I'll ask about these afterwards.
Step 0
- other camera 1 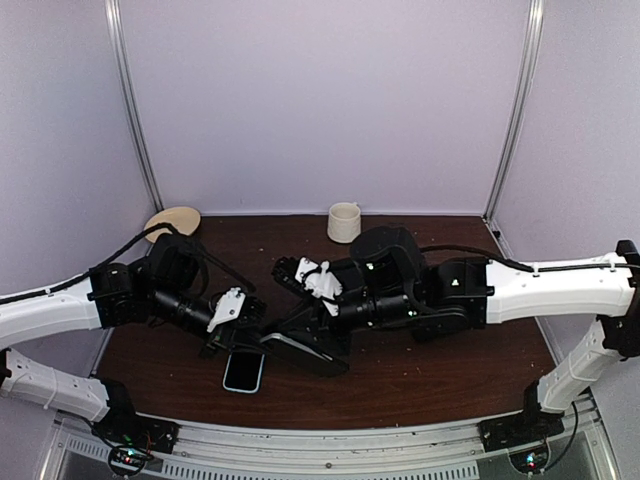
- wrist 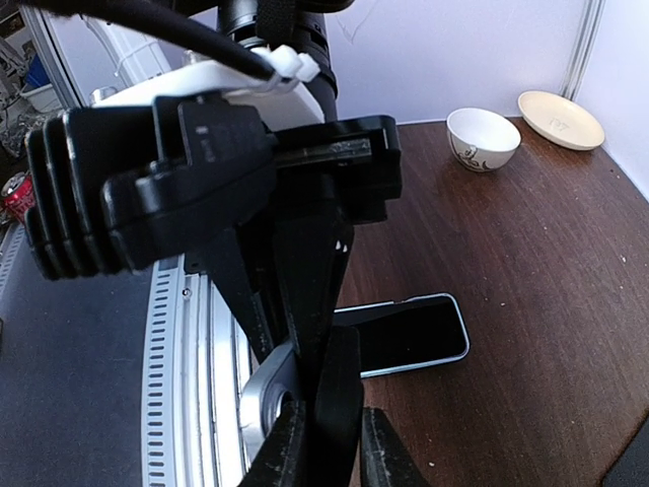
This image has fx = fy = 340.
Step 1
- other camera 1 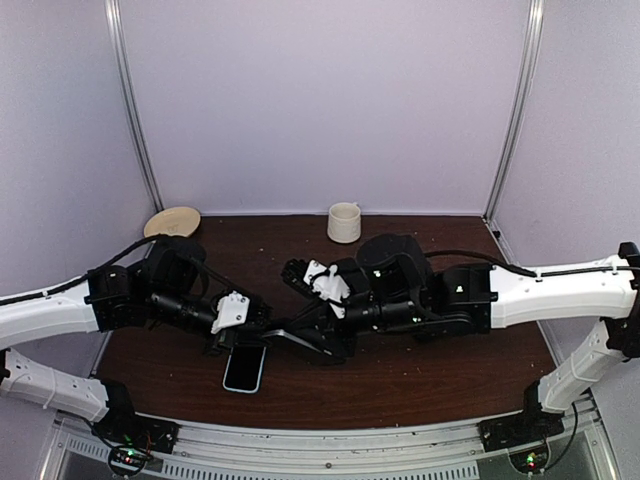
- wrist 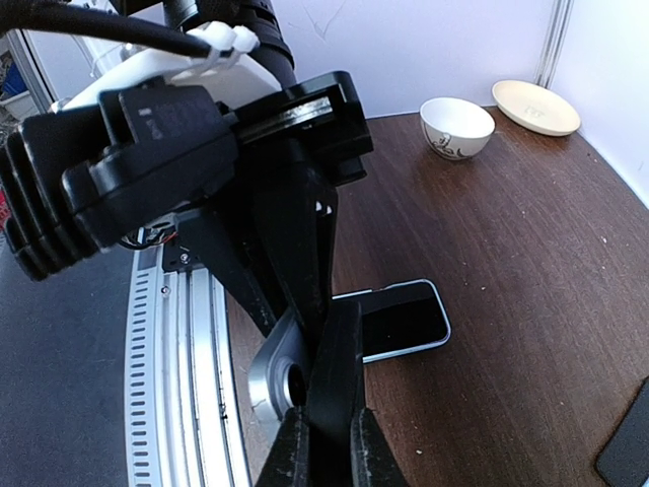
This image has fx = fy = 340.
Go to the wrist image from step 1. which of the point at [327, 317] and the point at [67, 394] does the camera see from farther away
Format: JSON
{"value": "point at [67, 394]"}
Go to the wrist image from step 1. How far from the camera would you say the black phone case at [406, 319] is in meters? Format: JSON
{"value_m": 0.339}
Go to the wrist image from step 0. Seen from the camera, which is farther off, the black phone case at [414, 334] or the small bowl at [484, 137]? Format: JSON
{"value": "small bowl"}
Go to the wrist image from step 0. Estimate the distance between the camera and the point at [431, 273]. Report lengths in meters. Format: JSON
{"value_m": 0.392}
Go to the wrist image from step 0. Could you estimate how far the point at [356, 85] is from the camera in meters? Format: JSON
{"value_m": 0.574}
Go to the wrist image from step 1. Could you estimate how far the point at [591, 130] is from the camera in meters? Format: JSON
{"value_m": 0.555}
